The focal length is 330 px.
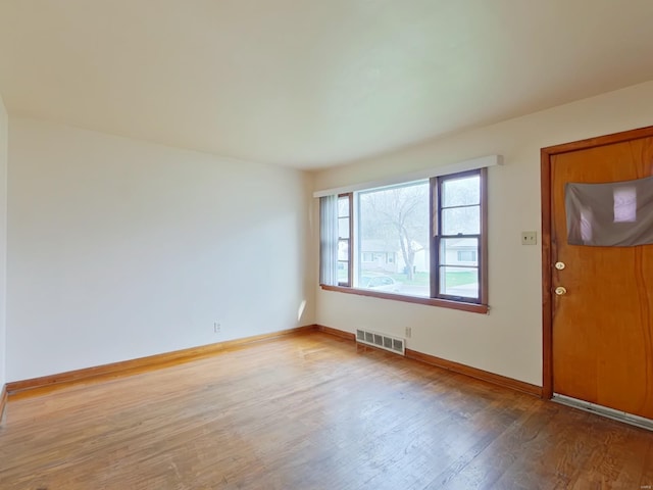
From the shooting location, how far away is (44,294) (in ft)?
10.4

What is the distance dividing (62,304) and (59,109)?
5.98ft

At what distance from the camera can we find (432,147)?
3.80m

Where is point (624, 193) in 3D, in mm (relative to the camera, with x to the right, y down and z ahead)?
(2263, -391, 2521)

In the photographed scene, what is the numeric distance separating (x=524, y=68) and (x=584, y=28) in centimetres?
42

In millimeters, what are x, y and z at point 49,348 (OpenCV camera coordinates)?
(-2669, 998, 3203)

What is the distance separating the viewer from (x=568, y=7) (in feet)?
5.48

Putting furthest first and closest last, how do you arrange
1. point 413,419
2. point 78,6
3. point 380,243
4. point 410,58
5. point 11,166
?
1. point 380,243
2. point 11,166
3. point 413,419
4. point 410,58
5. point 78,6

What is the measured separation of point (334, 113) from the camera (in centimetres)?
298

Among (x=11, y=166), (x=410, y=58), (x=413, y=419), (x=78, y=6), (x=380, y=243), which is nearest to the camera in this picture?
(x=78, y=6)

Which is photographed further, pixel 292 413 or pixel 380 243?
pixel 380 243

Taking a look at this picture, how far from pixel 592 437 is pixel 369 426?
152 cm

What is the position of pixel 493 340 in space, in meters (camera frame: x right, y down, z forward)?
(1.63, 0.93, 3.25)

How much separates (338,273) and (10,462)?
379 centimetres

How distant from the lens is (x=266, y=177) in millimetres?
4805

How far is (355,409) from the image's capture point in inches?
107

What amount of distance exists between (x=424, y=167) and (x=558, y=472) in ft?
9.64

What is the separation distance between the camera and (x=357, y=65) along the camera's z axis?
7.22 feet

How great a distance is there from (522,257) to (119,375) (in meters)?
4.16

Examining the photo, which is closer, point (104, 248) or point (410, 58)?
point (410, 58)

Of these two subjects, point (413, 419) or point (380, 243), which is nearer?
point (413, 419)

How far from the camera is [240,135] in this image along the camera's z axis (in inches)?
140

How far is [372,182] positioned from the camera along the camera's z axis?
438 centimetres
